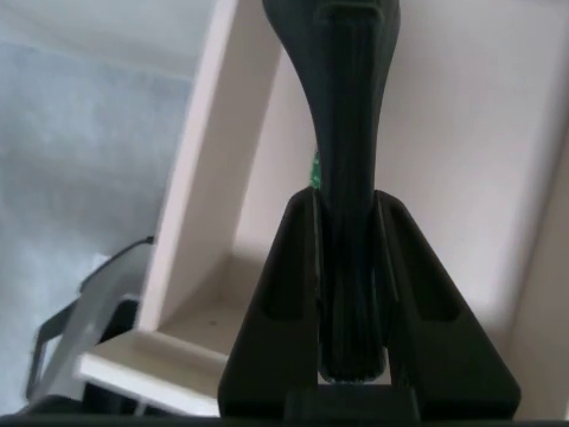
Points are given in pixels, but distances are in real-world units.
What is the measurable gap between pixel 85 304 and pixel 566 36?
0.780m

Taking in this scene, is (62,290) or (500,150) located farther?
(62,290)

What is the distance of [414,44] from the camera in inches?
16.91

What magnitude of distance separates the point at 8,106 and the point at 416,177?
110.6cm

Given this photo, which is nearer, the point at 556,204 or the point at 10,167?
the point at 556,204

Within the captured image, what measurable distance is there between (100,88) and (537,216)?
1.014 m

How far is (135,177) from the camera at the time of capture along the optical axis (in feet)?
3.192

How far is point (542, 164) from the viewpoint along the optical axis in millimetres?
391

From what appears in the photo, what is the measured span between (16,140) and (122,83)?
0.329m

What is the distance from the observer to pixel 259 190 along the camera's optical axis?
469 millimetres

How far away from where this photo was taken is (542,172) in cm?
39.1

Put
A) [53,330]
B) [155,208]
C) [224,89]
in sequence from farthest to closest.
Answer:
[155,208], [53,330], [224,89]

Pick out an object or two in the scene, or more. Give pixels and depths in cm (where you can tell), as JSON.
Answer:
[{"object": "drawer floor", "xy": [496, 178], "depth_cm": 40.5}, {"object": "utensil", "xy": [339, 70]}]

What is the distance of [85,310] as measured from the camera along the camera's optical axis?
67.6 cm

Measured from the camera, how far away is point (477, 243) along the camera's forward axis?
411mm

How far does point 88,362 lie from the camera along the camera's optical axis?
0.319 meters

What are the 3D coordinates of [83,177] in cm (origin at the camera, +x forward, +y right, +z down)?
(101.1, -50.0, -9.1)

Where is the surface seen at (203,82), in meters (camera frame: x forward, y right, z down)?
(0.325, -0.066, -0.108)
